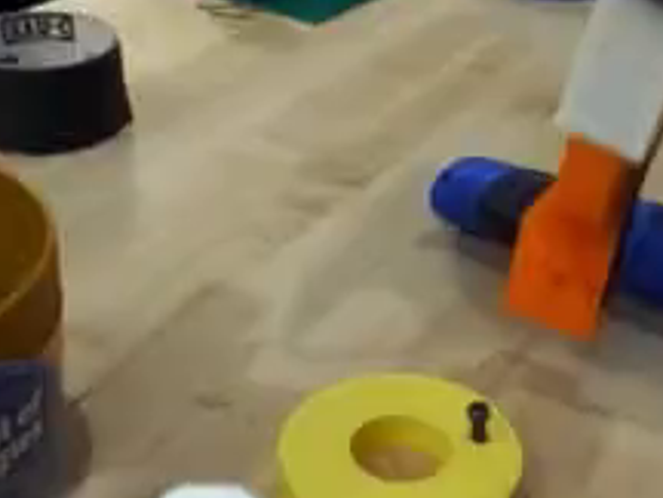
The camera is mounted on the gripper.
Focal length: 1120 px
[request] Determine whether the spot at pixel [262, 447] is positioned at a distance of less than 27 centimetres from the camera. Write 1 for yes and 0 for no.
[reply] 0
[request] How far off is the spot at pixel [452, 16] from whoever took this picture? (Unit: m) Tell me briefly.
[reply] In camera coordinates, the spot at pixel [452, 16] has a depth of 0.821 metres.
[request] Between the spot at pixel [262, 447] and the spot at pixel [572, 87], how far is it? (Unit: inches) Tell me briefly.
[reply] The spot at pixel [572, 87] and the spot at pixel [262, 447] are 6.9 inches apart.
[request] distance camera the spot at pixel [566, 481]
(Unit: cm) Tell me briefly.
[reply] The spot at pixel [566, 481] lies at roughly 40.5 centimetres from the camera.
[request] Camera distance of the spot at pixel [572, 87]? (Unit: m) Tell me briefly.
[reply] Seen from the camera, the spot at pixel [572, 87] lies at a depth of 0.364 metres.
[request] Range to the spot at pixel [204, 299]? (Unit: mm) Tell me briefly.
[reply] From where the picture was taken, the spot at pixel [204, 299] is about 506 millimetres away.
